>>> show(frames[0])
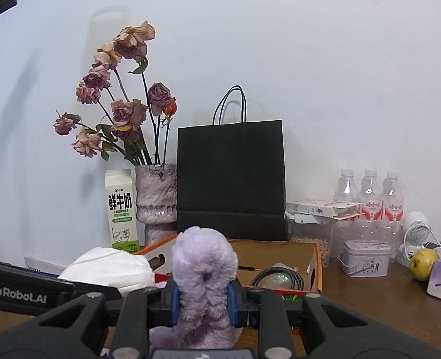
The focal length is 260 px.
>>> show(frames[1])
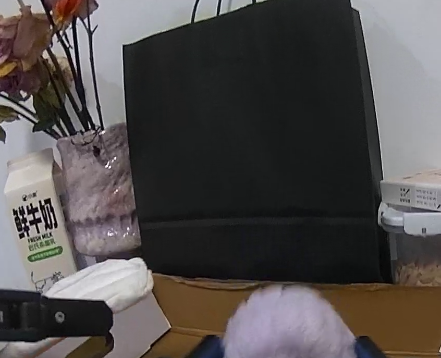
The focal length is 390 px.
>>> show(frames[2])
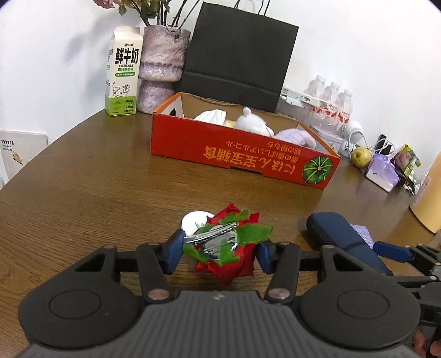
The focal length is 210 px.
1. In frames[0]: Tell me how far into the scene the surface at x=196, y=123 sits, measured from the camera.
approximately 28.1 inches
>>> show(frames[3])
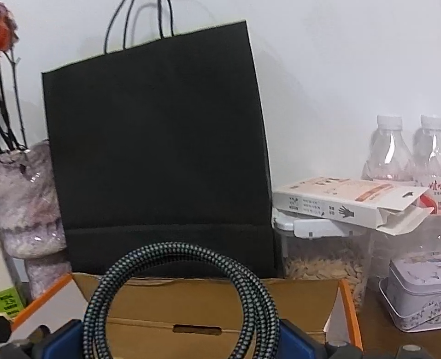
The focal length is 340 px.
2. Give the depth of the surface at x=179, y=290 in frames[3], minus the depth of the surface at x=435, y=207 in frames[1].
3.2 inches
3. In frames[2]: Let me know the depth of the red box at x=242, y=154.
approximately 12.5 inches
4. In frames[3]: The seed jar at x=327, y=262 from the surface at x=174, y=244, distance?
approximately 10.2 inches
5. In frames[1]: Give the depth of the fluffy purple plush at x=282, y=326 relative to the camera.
approximately 4.3 inches
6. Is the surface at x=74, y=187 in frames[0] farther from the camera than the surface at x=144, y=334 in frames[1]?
yes
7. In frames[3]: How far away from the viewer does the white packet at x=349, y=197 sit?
approximately 12.5 inches
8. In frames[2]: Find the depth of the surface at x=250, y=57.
approximately 17.1 inches
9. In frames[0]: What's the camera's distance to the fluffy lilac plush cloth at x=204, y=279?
approximately 4.5 inches
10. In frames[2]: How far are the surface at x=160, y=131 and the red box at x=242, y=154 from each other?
approximately 5.2 inches
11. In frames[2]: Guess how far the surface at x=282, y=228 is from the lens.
approximately 9.5 inches
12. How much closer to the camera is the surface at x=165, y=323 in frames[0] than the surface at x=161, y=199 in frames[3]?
10.8 inches
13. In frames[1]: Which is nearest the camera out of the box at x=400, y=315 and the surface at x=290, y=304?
the surface at x=290, y=304
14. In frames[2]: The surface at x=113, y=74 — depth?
approximately 15.2 inches
